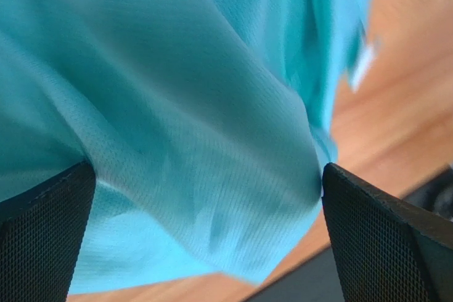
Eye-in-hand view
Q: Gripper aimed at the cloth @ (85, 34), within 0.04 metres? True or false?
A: False.
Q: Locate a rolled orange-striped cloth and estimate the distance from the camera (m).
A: I don't see a rolled orange-striped cloth.
